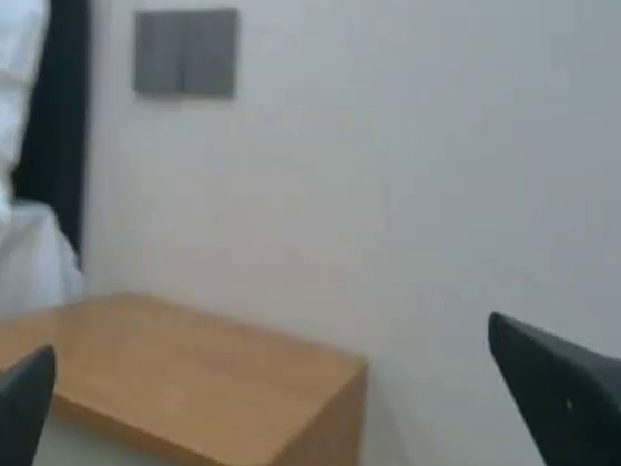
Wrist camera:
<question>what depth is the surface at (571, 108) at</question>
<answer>~64.1 cm</answer>
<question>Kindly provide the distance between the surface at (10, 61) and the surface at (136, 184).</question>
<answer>~21.9 cm</answer>
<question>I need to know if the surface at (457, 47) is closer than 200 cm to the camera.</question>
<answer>yes</answer>
